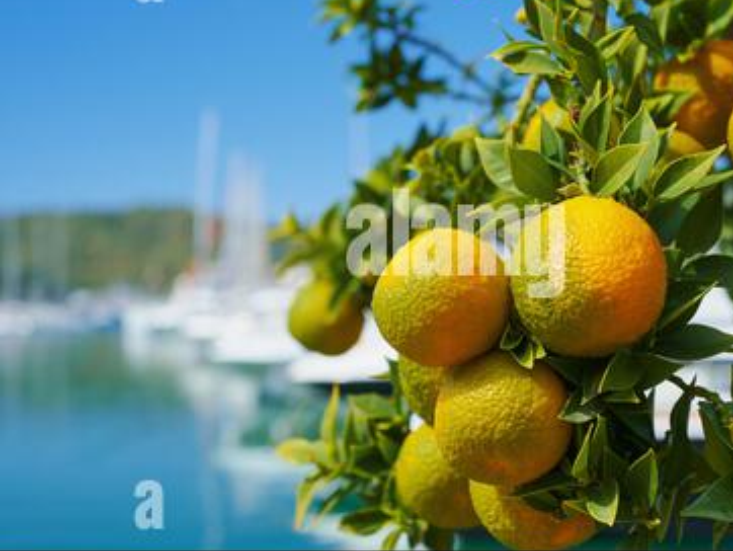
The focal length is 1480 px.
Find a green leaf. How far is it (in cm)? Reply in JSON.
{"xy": [731, 493], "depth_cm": 47.0}
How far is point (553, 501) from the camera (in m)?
0.480
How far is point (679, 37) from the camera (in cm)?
57.6
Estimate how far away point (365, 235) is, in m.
0.666
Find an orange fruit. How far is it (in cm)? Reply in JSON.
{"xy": [588, 276], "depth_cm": 44.0}
